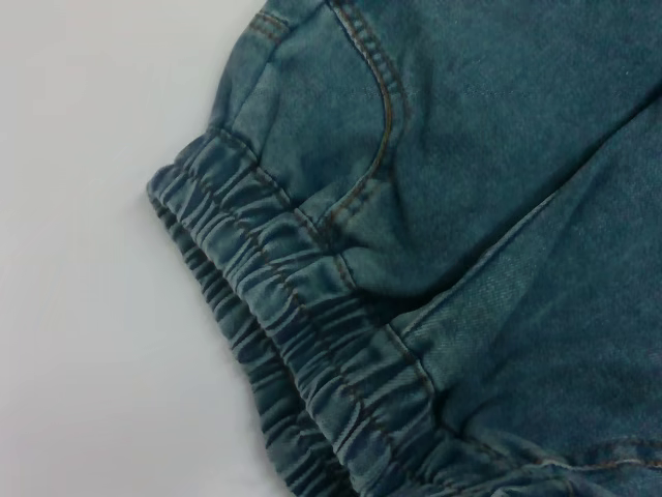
Ranking the gathered waist near x=300, y=352 and pixel x=33, y=252 by depth, the farther comes out as pixel x=33, y=252.
Pixel x=576, y=154 has a depth from the camera of 26.8 centimetres.
The picture puts pixel x=117, y=409 at a depth of 26.7 centimetres.
The z-distance from the camera to pixel x=415, y=159 is 27.1 centimetres.
Pixel x=125, y=272 is at a depth of 28.1 centimetres.
